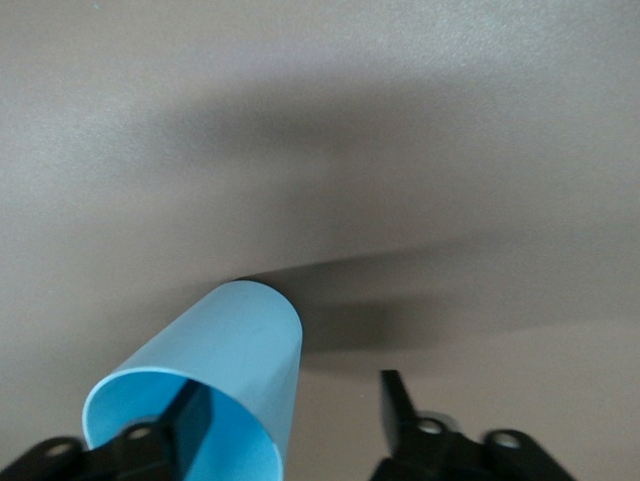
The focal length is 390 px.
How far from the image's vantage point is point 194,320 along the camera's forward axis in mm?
161

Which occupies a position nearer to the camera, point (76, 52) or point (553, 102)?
point (553, 102)

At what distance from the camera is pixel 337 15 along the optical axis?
0.152 meters

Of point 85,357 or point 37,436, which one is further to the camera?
point 37,436

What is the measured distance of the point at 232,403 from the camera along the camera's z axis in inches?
7.46

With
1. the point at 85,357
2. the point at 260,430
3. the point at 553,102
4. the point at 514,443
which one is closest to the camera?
the point at 514,443

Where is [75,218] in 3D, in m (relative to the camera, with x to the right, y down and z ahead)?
(-0.132, -0.012, 0.210)

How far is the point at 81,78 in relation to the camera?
0.179m

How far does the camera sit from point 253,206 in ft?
0.621

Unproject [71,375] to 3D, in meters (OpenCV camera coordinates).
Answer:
(-0.167, 0.091, 0.260)

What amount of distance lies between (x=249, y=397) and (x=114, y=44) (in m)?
0.159

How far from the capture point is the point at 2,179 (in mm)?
209

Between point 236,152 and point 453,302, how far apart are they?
12.6cm

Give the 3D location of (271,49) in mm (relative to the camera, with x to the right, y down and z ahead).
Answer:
(-20, -79, 161)

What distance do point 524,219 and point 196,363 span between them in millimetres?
147

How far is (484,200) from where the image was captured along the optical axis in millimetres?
170

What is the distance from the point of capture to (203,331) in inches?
6.00

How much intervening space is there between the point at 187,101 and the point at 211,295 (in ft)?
0.299

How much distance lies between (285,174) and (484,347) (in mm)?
132

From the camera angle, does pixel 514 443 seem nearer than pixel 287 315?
Yes

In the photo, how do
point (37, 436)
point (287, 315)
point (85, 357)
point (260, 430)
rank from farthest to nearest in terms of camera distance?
point (37, 436) → point (85, 357) → point (287, 315) → point (260, 430)

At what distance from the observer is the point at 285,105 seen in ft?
0.553

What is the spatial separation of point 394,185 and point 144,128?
12.0cm
